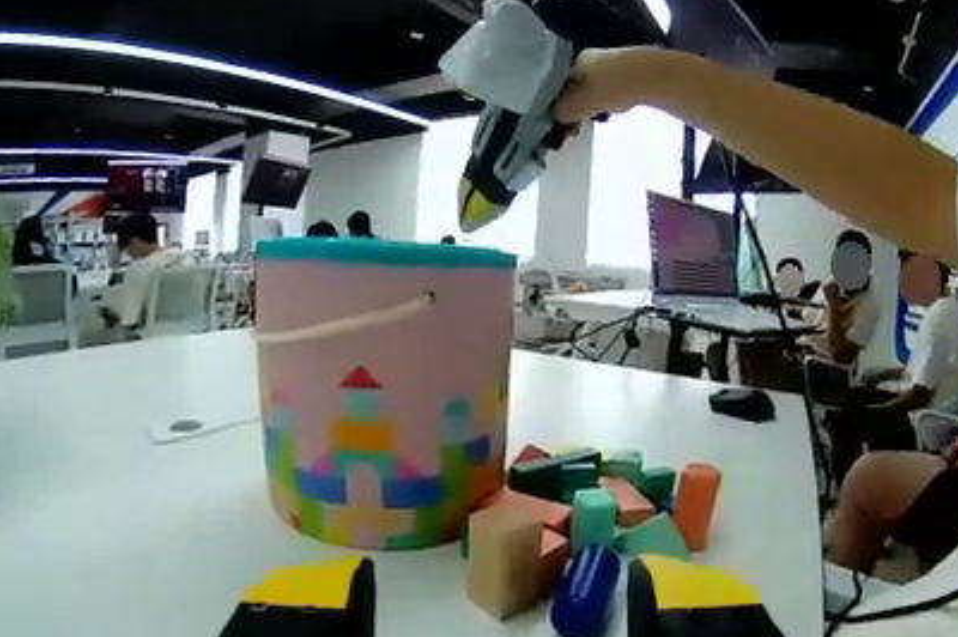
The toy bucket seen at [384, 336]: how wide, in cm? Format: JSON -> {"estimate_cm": 16.8}
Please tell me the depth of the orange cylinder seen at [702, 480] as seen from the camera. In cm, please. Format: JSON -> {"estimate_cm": 31.9}
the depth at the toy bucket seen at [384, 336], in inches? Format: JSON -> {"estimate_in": 11.5}
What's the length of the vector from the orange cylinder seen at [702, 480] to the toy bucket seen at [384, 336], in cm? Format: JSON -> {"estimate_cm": 23.3}
